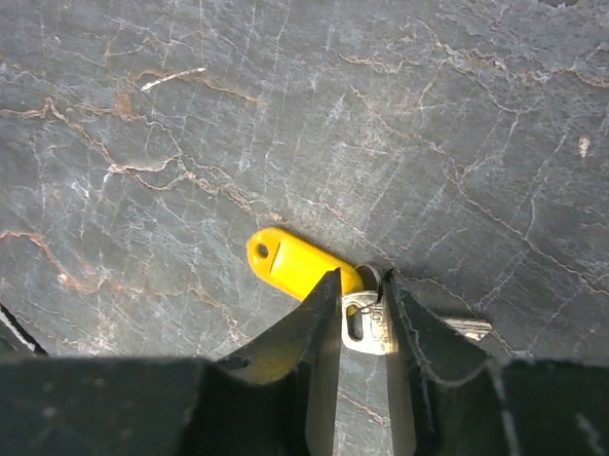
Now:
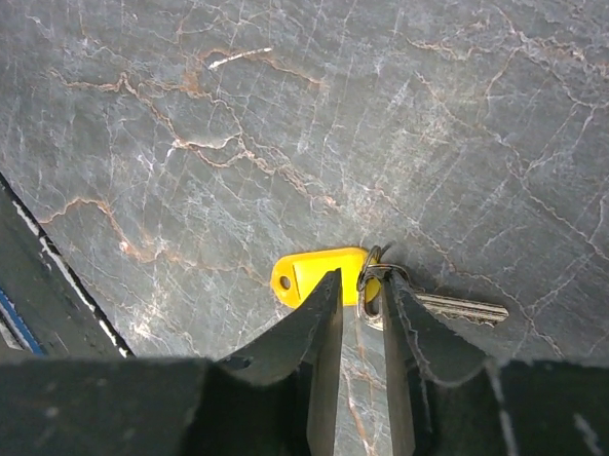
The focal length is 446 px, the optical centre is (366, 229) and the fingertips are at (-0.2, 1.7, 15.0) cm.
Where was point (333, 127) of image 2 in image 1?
[273, 144]
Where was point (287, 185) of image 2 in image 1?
[231, 204]
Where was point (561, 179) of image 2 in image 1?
[494, 181]
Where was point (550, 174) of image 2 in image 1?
[484, 177]
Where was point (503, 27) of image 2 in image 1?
[430, 40]
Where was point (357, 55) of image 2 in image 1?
[292, 72]
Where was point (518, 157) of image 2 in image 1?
[453, 163]
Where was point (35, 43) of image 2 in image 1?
out of view
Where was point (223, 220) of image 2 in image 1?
[168, 244]
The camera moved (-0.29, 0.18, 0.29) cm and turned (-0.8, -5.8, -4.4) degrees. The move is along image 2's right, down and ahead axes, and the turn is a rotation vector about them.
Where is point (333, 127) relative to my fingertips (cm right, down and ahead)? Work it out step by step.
Same point in image 1: (273, 144)
Lens distortion: small
Corrected for the turn = (273, 144) rotated by (0.8, 5.8, 4.4) degrees = (326, 134)
Parallax in x = 326 - 333 = -7 px, too small to triangulate
Depth ~ 16.6 cm
Right of the camera = (x - centre x) * depth / focal length = (333 - 366) * 16.6 / 446 = -1.2 cm
Down from the camera = (y - centre y) * depth / focal length = (127 - 229) * 16.6 / 446 = -3.8 cm
From the fingertips = (right, down, depth) - fingertips = (-1.2, -3.8, 16.6) - (-0.2, 1.7, 15.0) = (-1.0, -5.5, 1.6) cm
If I closed now, would that point be between the fingertips? no
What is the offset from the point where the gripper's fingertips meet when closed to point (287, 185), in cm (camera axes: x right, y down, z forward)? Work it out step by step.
Same point in image 1: (231, 204)
Lens distortion: small
Corrected for the turn = (231, 204) rotated by (0.8, 5.8, 4.4) degrees = (281, 190)
Parallax in x = 281 - 287 = -6 px, too small to triangulate
Depth ~ 17.8 cm
Right of the camera = (x - centre x) * depth / focal length = (287 - 366) * 17.8 / 446 = -3.2 cm
Down from the camera = (y - centre y) * depth / focal length = (185 - 229) * 17.8 / 446 = -1.8 cm
From the fingertips = (right, down, depth) - fingertips = (-3.2, -1.8, 17.8) - (-0.2, 1.7, 15.0) = (-3.0, -3.5, 2.8) cm
If I closed now, would that point be between the fingertips? no
